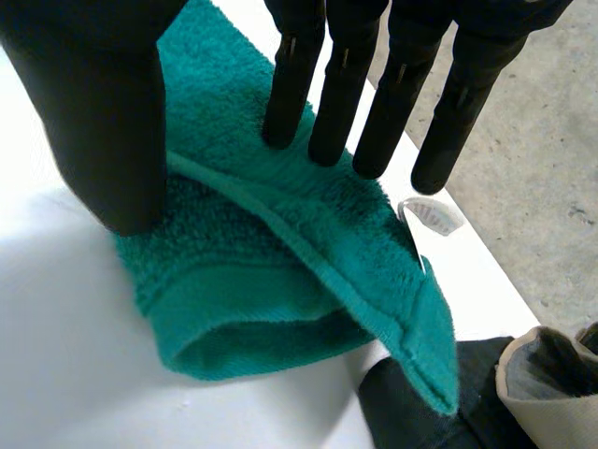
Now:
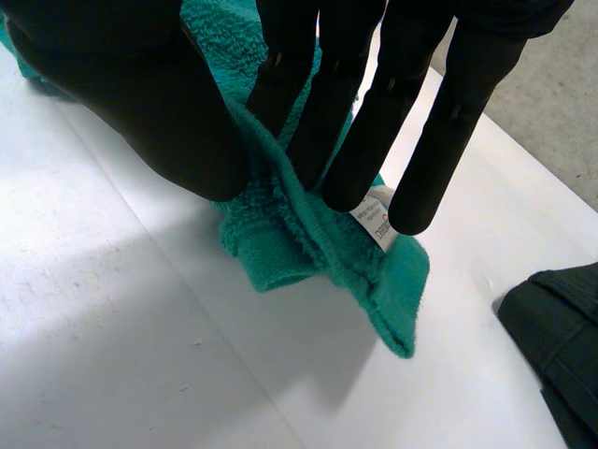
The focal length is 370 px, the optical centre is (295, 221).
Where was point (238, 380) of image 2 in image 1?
out of view
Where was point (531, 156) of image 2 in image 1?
[458, 209]
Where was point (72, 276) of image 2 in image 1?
out of view
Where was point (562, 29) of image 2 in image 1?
[507, 87]
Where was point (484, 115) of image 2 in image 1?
hidden
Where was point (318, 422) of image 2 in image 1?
out of view
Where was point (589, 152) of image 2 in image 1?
[512, 217]
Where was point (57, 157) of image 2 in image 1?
out of view
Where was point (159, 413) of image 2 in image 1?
out of view
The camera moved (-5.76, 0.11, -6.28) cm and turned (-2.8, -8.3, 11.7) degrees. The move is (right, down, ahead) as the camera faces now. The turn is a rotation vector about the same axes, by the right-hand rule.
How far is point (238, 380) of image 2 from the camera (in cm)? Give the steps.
Match in image 1: out of view, so can't triangulate
Estimated depth ≈ 12.9 cm
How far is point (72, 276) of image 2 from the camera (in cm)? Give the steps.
Match in image 1: out of view, so can't triangulate
Estimated depth ≈ 12.5 cm
